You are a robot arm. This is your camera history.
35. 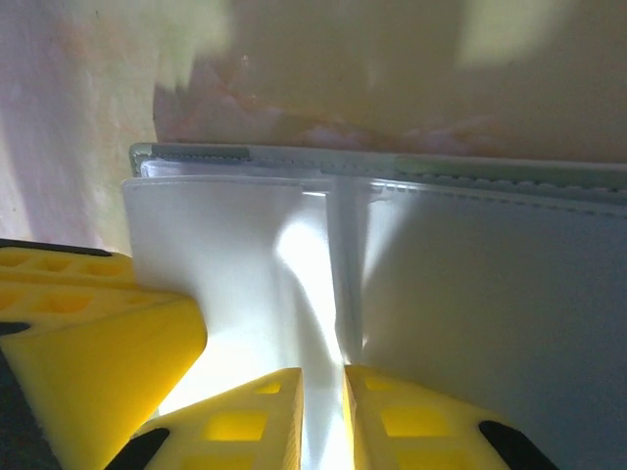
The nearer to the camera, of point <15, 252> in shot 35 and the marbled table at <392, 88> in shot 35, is the marbled table at <392, 88> in shot 35.
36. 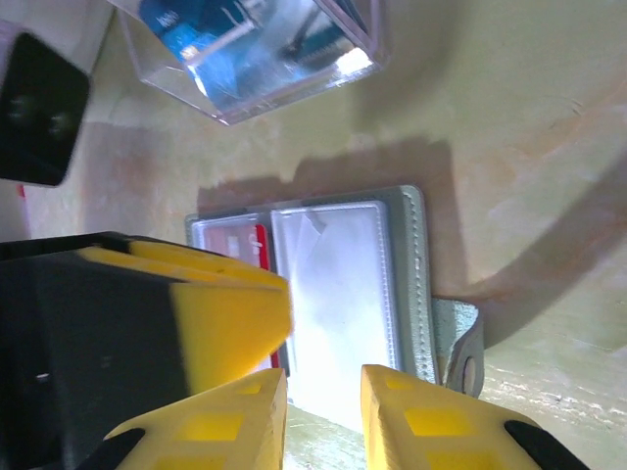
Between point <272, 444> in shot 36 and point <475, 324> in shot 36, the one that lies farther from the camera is point <475, 324> in shot 36.
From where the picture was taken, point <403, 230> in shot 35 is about 7.3 centimeters away.
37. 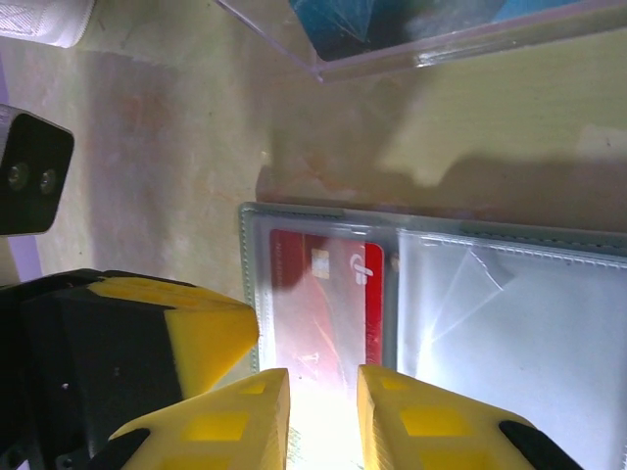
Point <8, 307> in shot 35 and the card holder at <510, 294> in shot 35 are 9.8 centimeters apart.
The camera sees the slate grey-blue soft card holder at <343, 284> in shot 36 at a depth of 15.8 centimeters.
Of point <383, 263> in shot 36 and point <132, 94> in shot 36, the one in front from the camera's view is point <383, 263> in shot 36.
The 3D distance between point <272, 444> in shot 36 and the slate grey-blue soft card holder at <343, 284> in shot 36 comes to 9.1 centimeters.
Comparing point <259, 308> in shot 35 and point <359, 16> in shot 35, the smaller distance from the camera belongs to point <359, 16> in shot 35.
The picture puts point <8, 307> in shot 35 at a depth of 7.8 centimeters.
